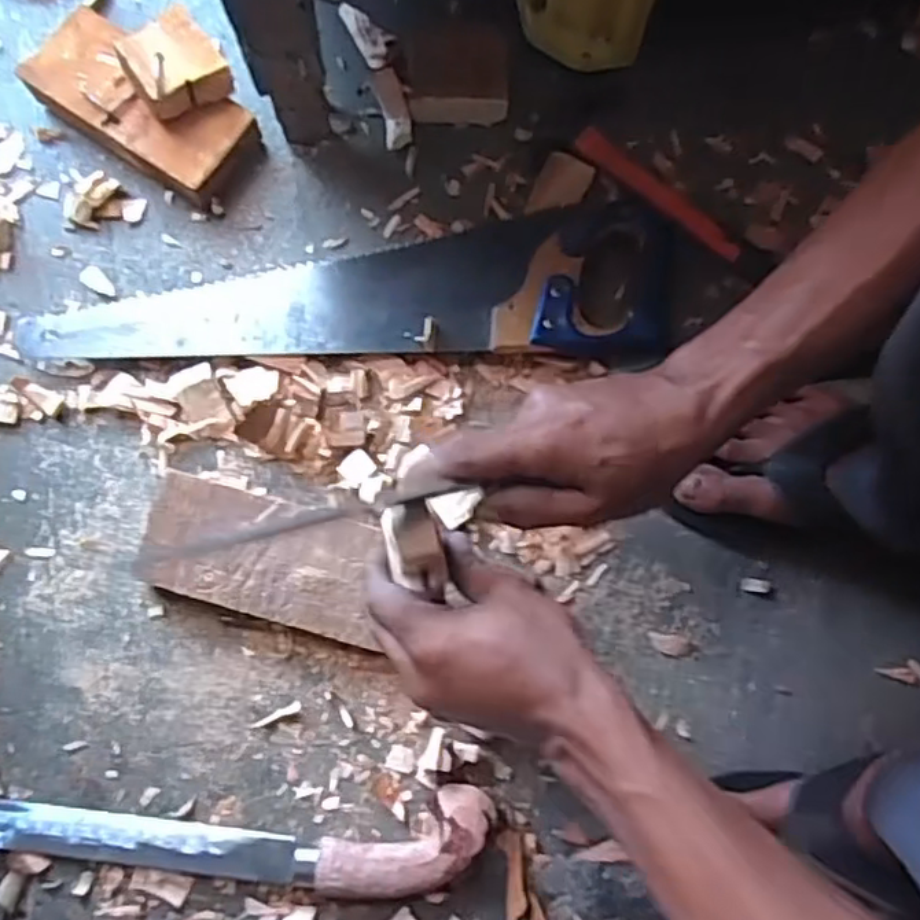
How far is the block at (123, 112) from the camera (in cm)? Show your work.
Opposite edges: (43, 42), (233, 165)
Physical span: about 17.8 cm
Span in pixels = sqrt((233 - 43)^2 + (165 - 42)^2) = 226 px
Focal length: about 820 px
Distance from the camera = focal length * physical span / span in pixels = 820 * 17.8 / 226 = 64.6 cm
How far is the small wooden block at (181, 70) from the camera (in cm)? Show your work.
Opposite edges: (169, 7), (227, 100)
Physical span: about 8.3 cm
Span in pixels = sqrt((227 - 169)^2 + (100 - 7)^2) = 110 px
Distance from the camera = focal length * physical span / span in pixels = 820 * 8.3 / 110 = 61.9 cm
